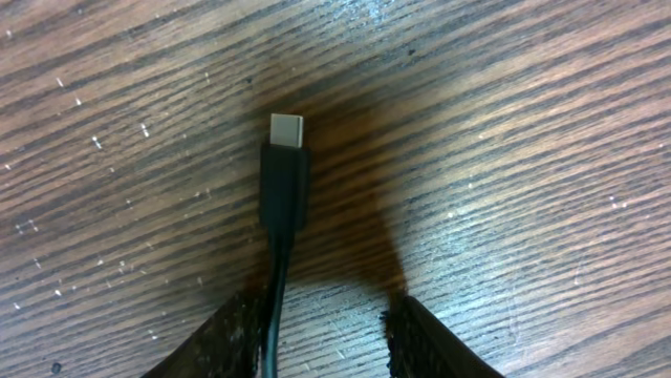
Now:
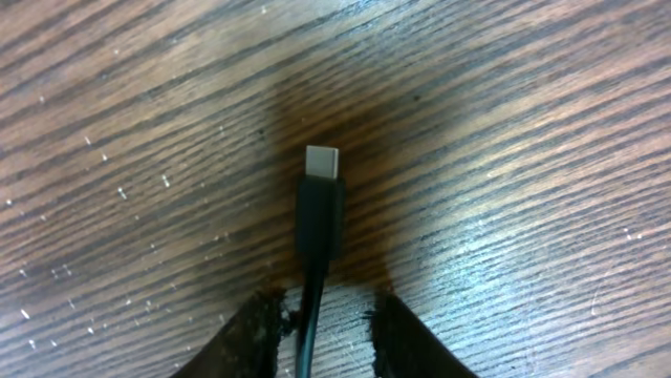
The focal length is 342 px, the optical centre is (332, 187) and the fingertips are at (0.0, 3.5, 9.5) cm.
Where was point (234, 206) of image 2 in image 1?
[217, 160]
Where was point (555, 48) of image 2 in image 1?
[552, 6]
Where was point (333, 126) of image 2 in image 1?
[324, 77]
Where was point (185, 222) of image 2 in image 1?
[164, 175]
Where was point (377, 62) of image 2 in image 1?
[372, 11]
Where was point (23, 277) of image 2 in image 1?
out of view
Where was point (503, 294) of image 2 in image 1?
[490, 261]
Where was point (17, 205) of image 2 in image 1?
out of view
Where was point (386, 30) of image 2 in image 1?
out of view
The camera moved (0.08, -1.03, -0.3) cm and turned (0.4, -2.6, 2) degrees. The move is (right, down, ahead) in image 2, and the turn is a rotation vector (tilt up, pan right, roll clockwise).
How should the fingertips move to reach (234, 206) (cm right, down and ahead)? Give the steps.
In image 1: (217, 160)
Lens distortion: small
Without the rotation = (217, 160) rotated by (-0.4, 2.6, -2) degrees = (233, 166)
Parallax in y = 166 - 206 = -40 px
Pixels from centre = 166 - 187 = -21 px
Depth = (focal length × move down - pixels from centre × move ahead) / parallax = (342 × (-1.03) - (-21) × (-0.3)) / (-40) = (-352.26 - 6.3) / (-40) = -358.56 / (-40) = 9.0 cm
Right of the camera = (x - centre x) × depth / focal length = (234 - 332) × 9.0 / 342 = -2.6 cm
Down from the camera = (y - centre y) × depth / focal length = (206 - 187) × 9.0 / 342 = 0.5 cm
From the fingertips = (right, down, depth) - fingertips = (-2.6, 0.5, 9.0) - (0.0, 3.5, 9.5) = (-2.6, -3.0, -0.5) cm
If I closed now, would that point be between the fingertips? no
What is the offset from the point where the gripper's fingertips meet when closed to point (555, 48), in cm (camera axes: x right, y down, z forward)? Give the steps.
In image 1: (552, 6)
Lens distortion: small
Without the rotation = (552, 6) rotated by (-0.4, 2.6, -2) degrees = (567, -4)
Parallax in y = -4 - 48 = -52 px
Pixels from centre = -4 - 187 = -191 px
Depth = (focal length × move down - pixels from centre × move ahead) / parallax = (342 × (-1.03) - (-191) × (-0.3)) / (-52) = (-352.26 - 57.3) / (-52) = -409.56 / (-52) = 7.9 cm
Right of the camera = (x - centre x) × depth / focal length = (555 - 332) × 7.9 / 342 = 5.2 cm
Down from the camera = (y - centre y) × depth / focal length = (48 - 187) × 7.9 / 342 = -3.2 cm
From the fingertips = (right, down, depth) - fingertips = (5.2, -3.2, 7.9) - (0.0, 3.5, 9.5) = (5.2, -6.7, -1.6) cm
If I closed now, would that point be between the fingertips? no
